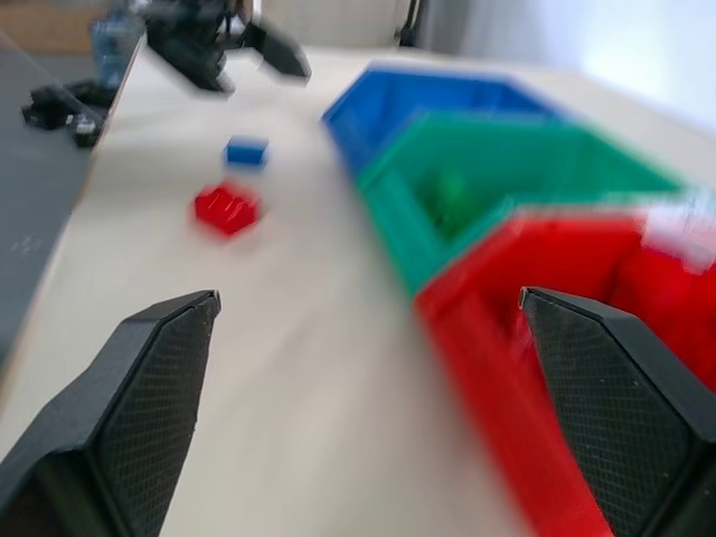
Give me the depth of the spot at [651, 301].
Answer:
8.1 in
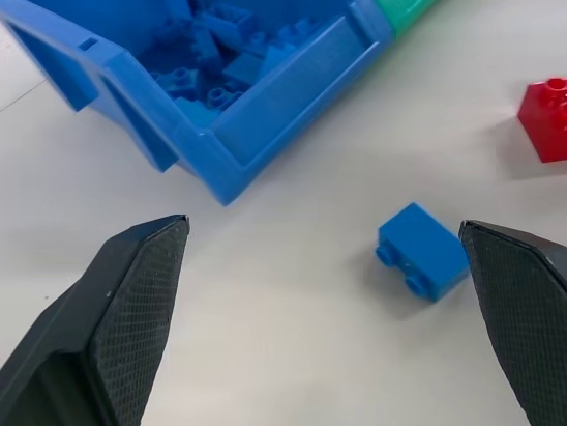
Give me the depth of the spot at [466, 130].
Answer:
7.3 in
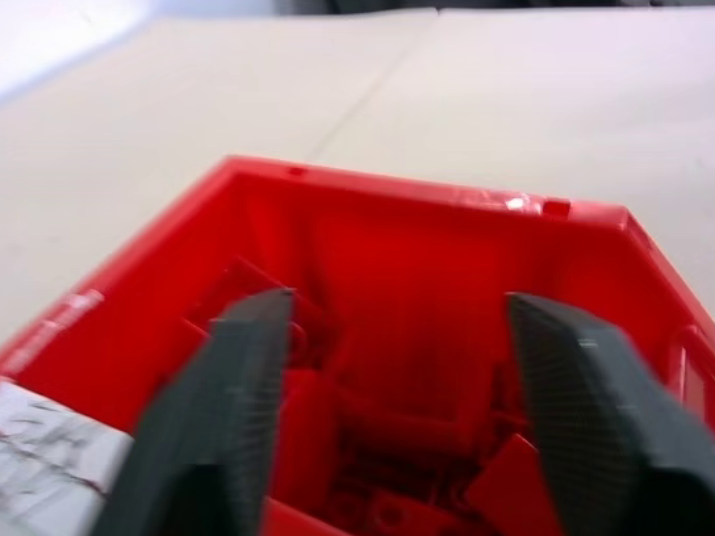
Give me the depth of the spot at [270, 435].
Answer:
3.2 in
